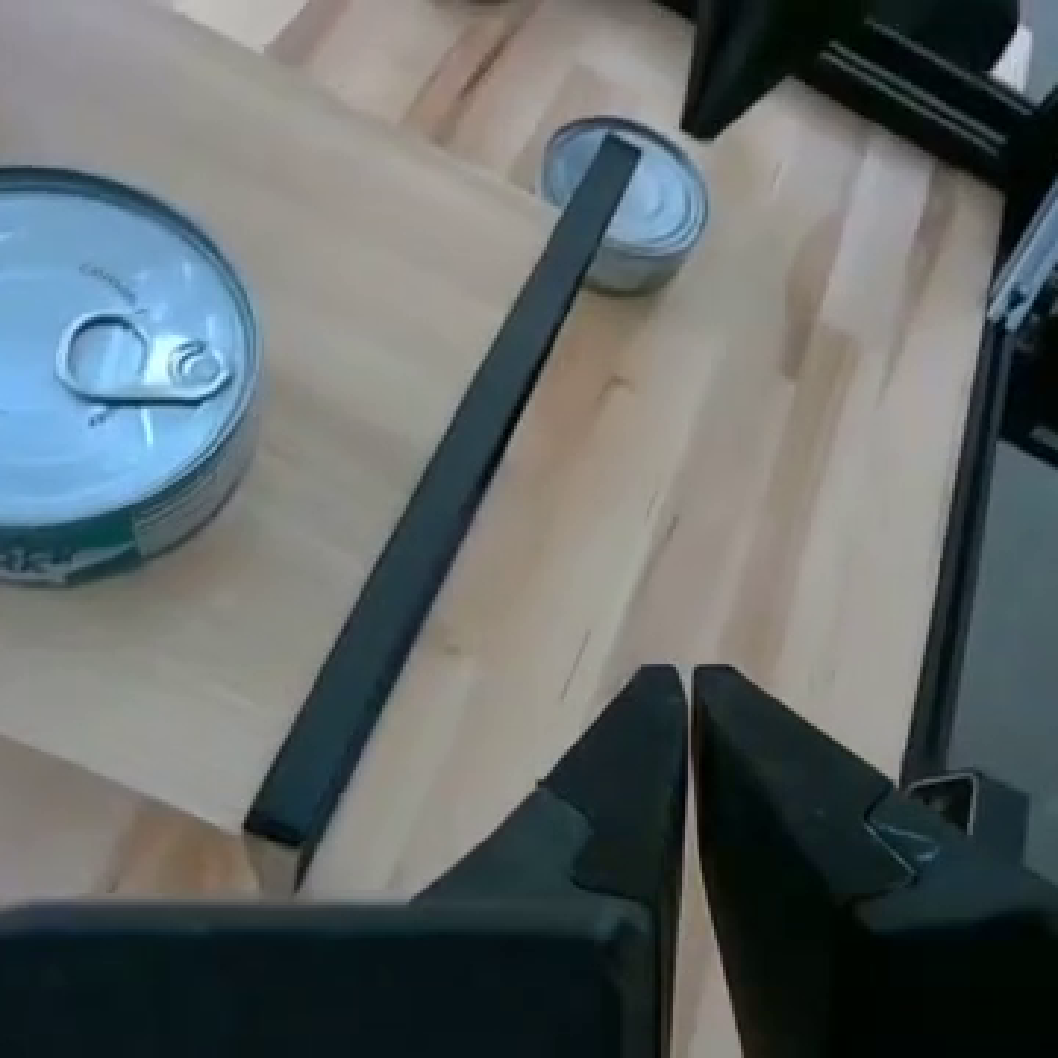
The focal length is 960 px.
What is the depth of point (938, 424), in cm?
49.7
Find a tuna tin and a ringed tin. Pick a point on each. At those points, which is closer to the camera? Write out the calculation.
Tuna tin: pixel (656, 230), depth ≈ 43.1 cm
Ringed tin: pixel (16, 333), depth ≈ 18.9 cm
Compare the depths: 18.9 < 43.1
Closer: ringed tin
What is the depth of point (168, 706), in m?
0.197
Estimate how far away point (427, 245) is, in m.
0.261
